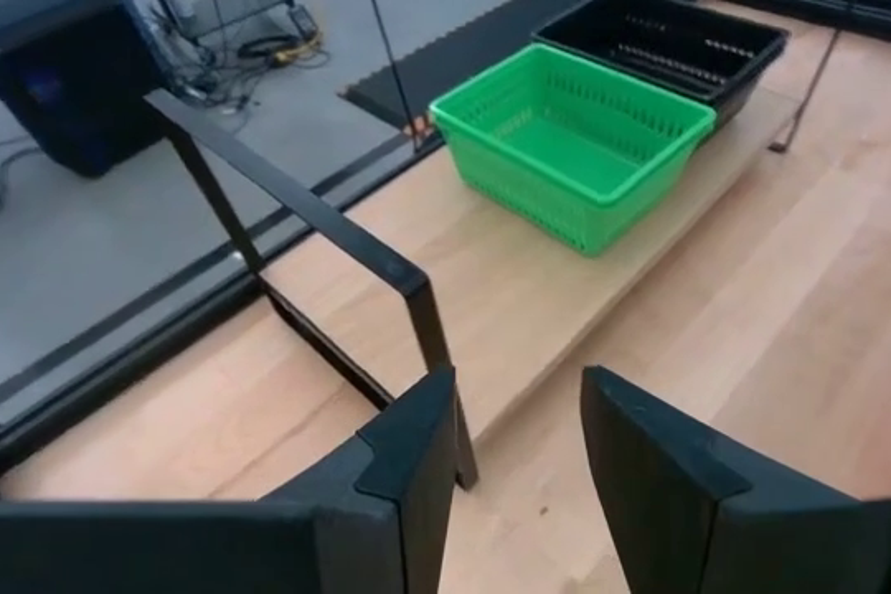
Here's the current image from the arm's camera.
How far is the black frame bar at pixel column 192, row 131 from the fingertips along the camera's axes (x right, y down, z forward)? Express x, y, z in centimetres as the signed offset from the fingertips to it.

(-13.7, -9.7, 13.4)

